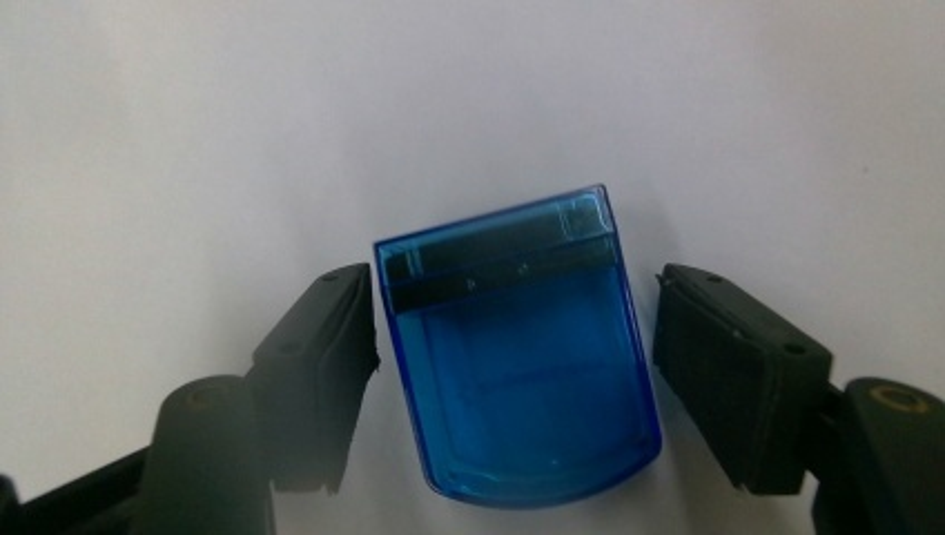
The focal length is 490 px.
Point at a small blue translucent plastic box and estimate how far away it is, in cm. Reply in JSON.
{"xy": [507, 290], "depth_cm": 8.1}
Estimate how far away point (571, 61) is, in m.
0.116
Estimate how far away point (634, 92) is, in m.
0.112
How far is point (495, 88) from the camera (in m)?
0.120
